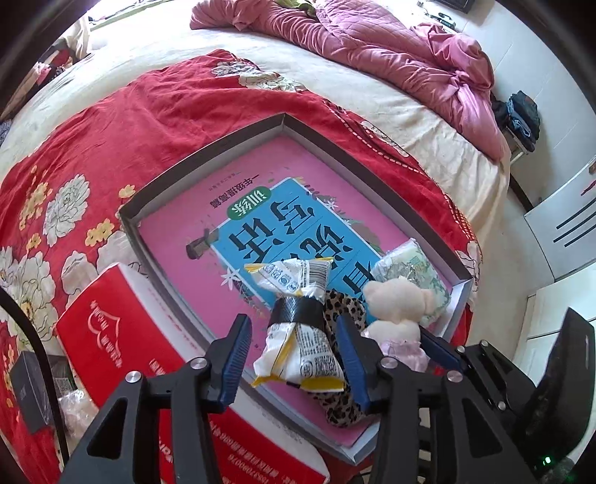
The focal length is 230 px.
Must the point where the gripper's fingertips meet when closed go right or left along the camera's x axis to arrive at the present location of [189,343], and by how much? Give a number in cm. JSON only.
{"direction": "left", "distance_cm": 6.4}

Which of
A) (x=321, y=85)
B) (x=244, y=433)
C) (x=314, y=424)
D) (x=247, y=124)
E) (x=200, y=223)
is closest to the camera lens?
(x=244, y=433)

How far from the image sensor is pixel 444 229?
256 mm

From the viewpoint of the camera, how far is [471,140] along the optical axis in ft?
1.303

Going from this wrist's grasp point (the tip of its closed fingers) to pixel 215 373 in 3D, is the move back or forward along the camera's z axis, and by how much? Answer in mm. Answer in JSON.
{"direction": "back", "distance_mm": 58}

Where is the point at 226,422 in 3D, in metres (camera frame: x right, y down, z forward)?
(-0.034, 0.080, 0.088)

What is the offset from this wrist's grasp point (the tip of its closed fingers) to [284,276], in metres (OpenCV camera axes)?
(-0.008, -0.023, 0.037)

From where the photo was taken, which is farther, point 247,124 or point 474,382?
point 247,124

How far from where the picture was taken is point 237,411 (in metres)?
0.095

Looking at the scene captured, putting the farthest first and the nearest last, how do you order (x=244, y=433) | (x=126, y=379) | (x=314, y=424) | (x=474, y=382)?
(x=314, y=424) → (x=474, y=382) → (x=244, y=433) → (x=126, y=379)

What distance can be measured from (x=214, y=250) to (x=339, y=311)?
4.85 inches

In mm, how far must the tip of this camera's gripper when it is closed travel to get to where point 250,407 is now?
59

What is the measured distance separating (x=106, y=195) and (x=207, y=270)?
18.0 centimetres

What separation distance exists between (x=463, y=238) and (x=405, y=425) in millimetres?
293

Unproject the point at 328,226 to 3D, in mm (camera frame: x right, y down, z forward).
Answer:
(33, -34, 226)

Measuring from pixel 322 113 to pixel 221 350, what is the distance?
12.81 inches

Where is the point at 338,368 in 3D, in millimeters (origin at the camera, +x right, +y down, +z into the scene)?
(28, 73, 140)

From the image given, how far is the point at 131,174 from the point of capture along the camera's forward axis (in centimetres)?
21.6

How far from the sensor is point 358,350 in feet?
0.282

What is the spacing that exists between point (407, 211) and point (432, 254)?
5.7 centimetres

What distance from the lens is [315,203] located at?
234mm

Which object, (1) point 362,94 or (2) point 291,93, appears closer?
(2) point 291,93

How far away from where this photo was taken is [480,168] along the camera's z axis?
1.180 feet

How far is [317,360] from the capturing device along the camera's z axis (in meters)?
0.135

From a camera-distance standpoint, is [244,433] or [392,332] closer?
[244,433]

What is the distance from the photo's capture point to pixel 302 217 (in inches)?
8.84

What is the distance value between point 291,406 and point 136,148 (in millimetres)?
355
